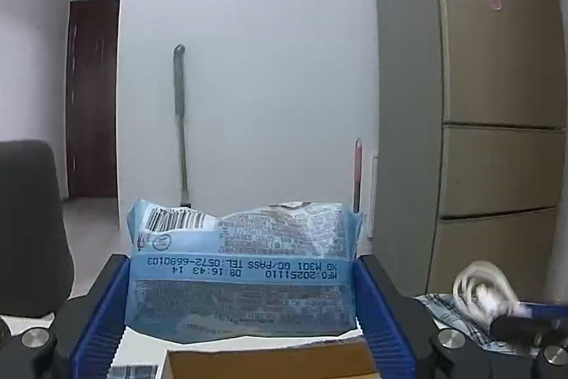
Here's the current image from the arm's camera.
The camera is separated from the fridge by 33.6 in.
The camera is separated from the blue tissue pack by 4.2 in.
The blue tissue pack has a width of 1.5 in.
